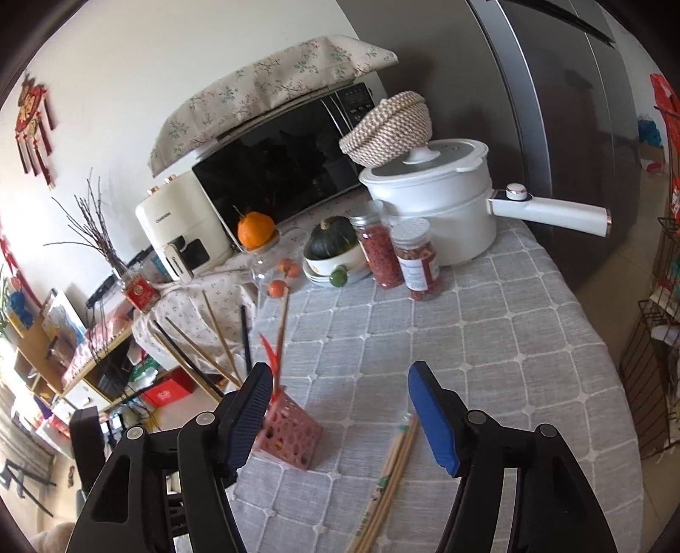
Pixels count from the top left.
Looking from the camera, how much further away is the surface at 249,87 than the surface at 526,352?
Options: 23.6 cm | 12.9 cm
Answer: 12.9 cm
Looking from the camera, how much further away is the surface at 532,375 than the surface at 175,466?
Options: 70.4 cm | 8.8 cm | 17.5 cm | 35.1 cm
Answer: 17.5 cm
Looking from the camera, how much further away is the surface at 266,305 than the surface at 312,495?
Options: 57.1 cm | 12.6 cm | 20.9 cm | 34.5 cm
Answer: 34.5 cm
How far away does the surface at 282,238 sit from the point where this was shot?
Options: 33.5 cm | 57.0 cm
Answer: 57.0 cm
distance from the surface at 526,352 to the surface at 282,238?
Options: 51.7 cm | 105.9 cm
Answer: 51.7 cm
